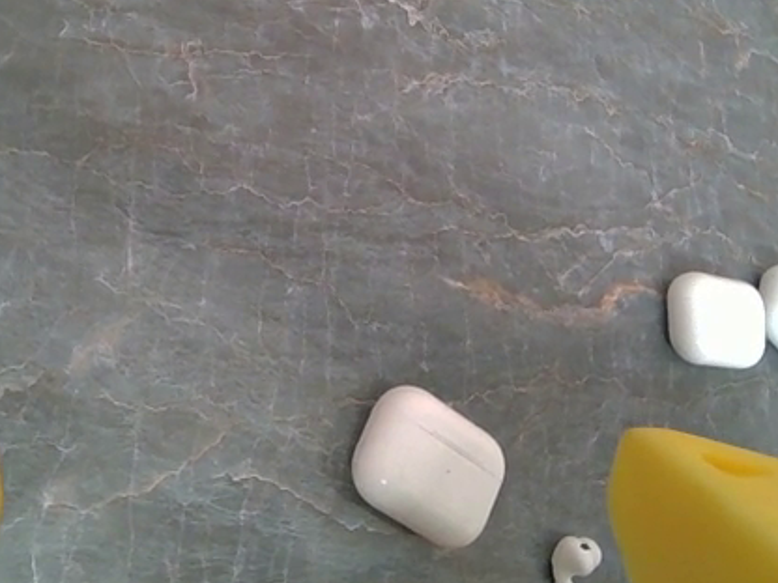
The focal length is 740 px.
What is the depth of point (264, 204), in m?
0.271
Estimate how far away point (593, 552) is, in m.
0.300
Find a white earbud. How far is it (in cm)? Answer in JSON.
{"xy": [573, 567], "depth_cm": 29.4}
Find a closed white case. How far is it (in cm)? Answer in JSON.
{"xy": [429, 464], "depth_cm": 25.9}
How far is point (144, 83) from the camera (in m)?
0.257
